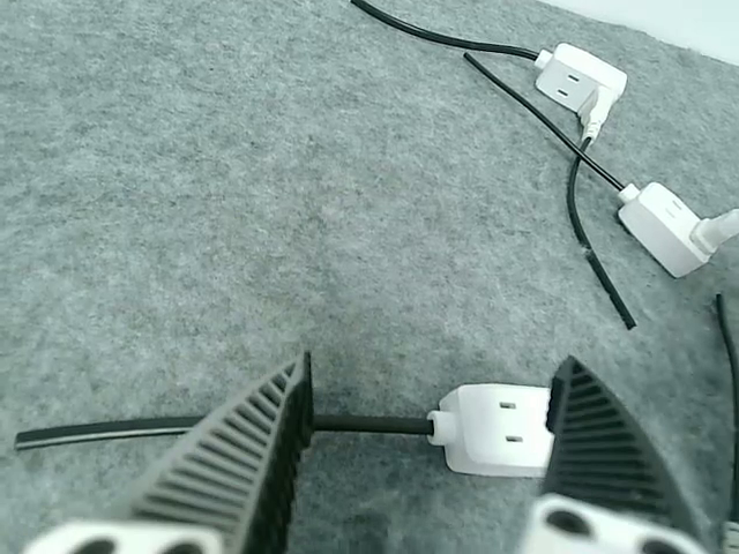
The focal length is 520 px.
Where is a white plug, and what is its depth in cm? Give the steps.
Position in the image: (491, 432)
Opposite edges: (490, 384), (490, 474)
Size in pixels = 474 - 384 = 90 px
Actual size ~ 3.1 cm
Distance = focal length * actual size / size in pixels = 520 * 3.1 / 90 = 17.9 cm
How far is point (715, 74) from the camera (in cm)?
45.0
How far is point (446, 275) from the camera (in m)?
0.235
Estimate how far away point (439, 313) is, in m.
0.222
